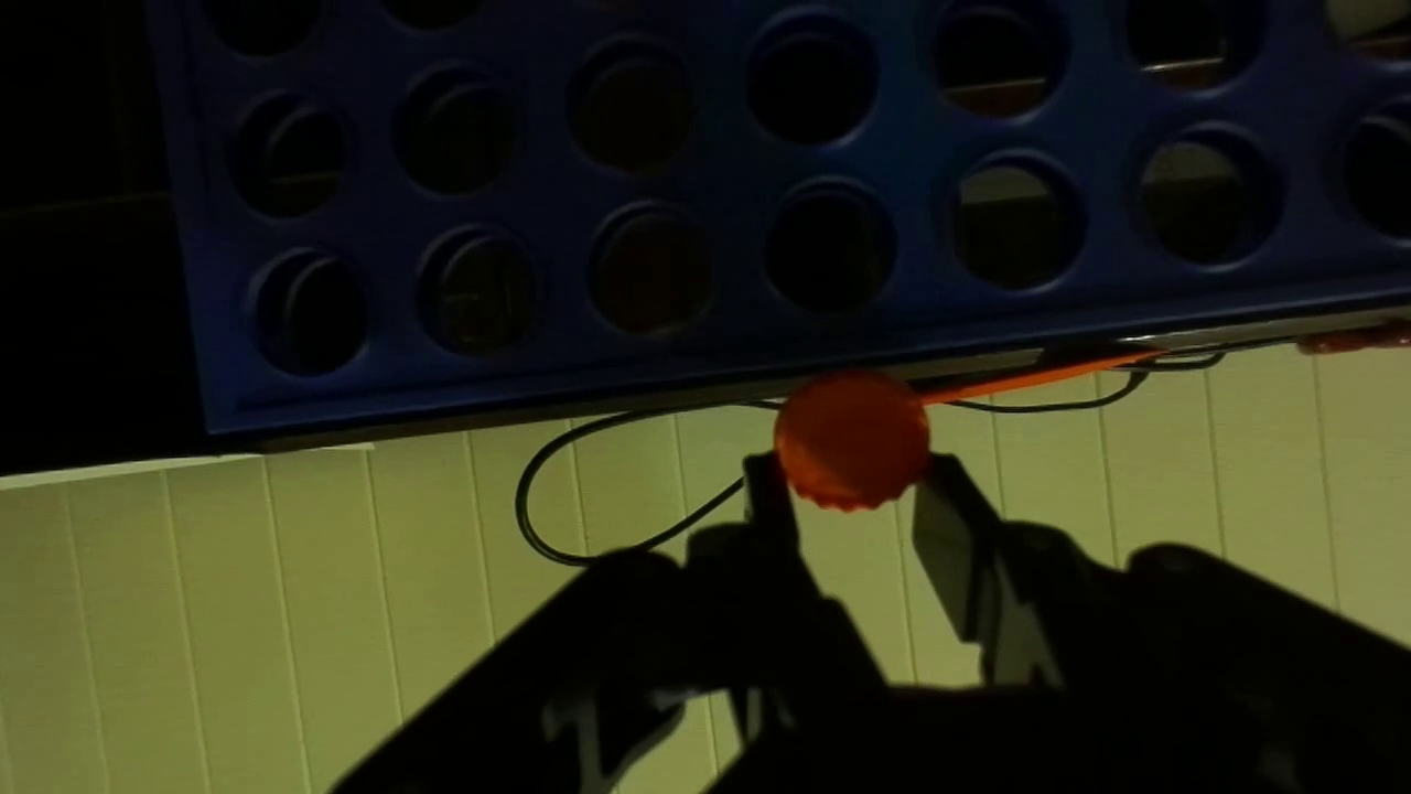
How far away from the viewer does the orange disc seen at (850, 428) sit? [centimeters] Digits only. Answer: 15.9
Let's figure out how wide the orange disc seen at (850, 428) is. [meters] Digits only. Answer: 0.030
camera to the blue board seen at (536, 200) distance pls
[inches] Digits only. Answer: 6.2
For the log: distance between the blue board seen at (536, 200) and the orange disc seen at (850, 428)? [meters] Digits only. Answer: 0.076
